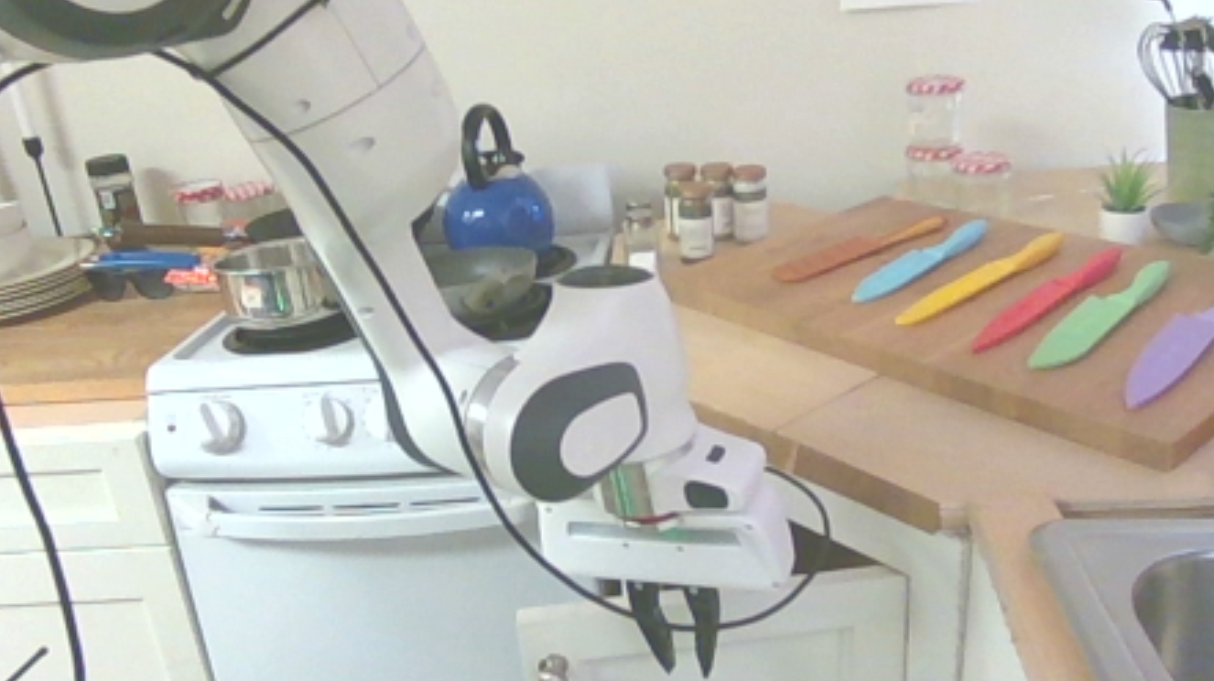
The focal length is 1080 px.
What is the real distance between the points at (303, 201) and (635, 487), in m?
0.312
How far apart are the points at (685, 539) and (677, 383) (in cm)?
12.8
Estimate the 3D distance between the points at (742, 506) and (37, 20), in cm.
52.9
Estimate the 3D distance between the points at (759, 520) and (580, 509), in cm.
14.6
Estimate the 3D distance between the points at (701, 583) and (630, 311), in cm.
23.7
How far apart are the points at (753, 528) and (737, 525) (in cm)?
1.6
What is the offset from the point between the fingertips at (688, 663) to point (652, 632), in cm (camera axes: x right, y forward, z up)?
-3.0, -1.4, 2.8
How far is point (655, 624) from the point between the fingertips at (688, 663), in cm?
4.9
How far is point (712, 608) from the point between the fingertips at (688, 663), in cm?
7.0
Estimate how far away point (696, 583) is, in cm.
83.1
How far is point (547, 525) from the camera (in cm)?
85.4
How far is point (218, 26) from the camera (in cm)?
46.5
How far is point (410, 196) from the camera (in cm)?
57.6
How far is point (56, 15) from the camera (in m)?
0.403
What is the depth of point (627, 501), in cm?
77.9
